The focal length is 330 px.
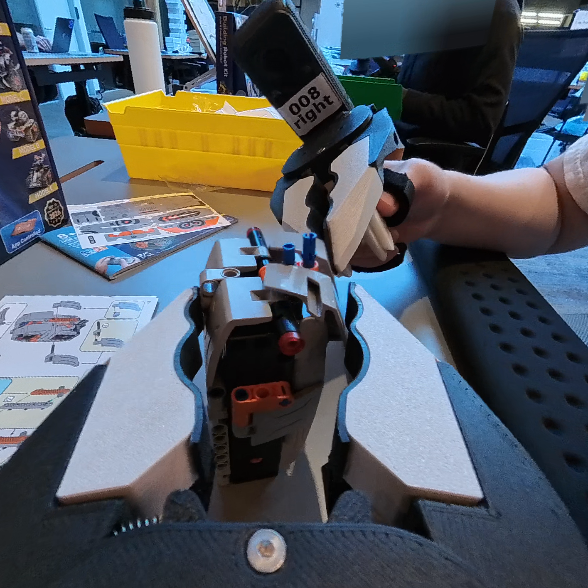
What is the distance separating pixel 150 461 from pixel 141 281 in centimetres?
27.6

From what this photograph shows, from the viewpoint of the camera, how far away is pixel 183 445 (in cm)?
6.7

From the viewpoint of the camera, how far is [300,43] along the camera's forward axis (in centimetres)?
22.2

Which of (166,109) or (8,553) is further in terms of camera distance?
(166,109)

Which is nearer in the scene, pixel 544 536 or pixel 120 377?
pixel 544 536

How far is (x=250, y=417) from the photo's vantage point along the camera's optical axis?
0.400ft

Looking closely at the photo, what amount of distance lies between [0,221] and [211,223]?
208 millimetres

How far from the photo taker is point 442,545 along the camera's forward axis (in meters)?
0.052

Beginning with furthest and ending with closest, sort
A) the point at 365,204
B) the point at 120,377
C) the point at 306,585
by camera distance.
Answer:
the point at 365,204 → the point at 120,377 → the point at 306,585

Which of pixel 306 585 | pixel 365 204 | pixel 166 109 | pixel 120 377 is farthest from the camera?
pixel 166 109

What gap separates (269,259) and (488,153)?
1.352 meters

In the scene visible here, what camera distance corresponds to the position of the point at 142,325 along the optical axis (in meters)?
0.258

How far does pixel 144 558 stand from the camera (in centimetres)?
4.5

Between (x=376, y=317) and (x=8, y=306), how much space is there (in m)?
0.302

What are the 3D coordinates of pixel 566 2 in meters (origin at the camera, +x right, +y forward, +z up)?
(3.854, 5.351, 4.124)

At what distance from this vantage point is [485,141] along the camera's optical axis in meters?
1.112

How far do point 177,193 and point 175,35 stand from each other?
216.26 inches

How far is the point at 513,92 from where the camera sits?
120.6 centimetres

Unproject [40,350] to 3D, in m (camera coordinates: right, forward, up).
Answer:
(-0.180, 0.224, -0.041)

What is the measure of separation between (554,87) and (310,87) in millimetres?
1316

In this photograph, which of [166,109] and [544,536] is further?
[166,109]

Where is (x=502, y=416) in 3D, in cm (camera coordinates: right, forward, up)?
(12.4, 20.4, -7.5)

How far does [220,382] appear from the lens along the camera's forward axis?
0.119 m
